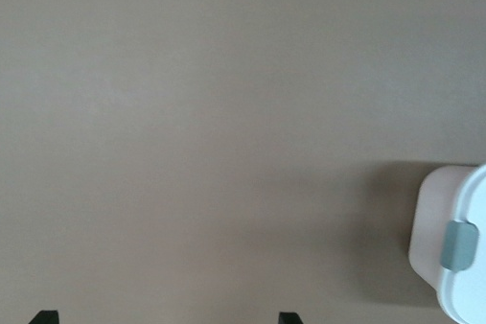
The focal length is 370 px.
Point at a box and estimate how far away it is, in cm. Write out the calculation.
Location: (467, 245)
Edge pixels: (452, 166), (452, 317)
Size in the image = 317 - 166 = 151 px
True size: about 21.5 cm
Distance from the camera = focal length * true size / size in the image = 370 * 21.5 / 151 = 52.7 cm
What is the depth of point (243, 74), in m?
0.603
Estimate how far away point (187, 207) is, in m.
0.646
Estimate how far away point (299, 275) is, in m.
0.660
